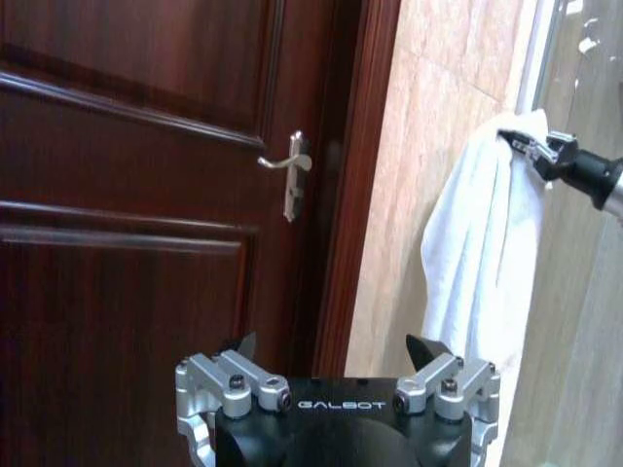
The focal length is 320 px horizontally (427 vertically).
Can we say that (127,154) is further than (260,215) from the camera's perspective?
No

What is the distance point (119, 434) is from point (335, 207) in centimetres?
54.4

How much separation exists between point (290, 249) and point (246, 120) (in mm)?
233

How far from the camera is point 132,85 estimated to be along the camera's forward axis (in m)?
0.523

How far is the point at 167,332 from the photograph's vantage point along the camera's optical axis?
627 millimetres

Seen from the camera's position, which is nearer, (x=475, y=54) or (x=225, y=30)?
(x=225, y=30)

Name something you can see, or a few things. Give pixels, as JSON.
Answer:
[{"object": "white towel", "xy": [482, 242]}]

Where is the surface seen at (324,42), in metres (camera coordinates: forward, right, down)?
(0.677, 0.020, -0.313)

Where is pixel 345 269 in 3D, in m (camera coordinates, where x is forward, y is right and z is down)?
(0.663, 0.062, 0.051)

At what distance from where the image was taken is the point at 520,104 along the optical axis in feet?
2.908

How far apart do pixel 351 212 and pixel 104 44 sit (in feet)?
1.550

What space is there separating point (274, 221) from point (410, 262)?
0.344 meters

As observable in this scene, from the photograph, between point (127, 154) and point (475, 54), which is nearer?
point (127, 154)

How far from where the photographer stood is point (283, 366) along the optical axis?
2.533 feet

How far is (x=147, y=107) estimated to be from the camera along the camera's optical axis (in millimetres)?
539

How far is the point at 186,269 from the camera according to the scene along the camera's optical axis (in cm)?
62.1

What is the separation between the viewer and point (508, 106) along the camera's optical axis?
866 mm

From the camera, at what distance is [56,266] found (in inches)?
20.42
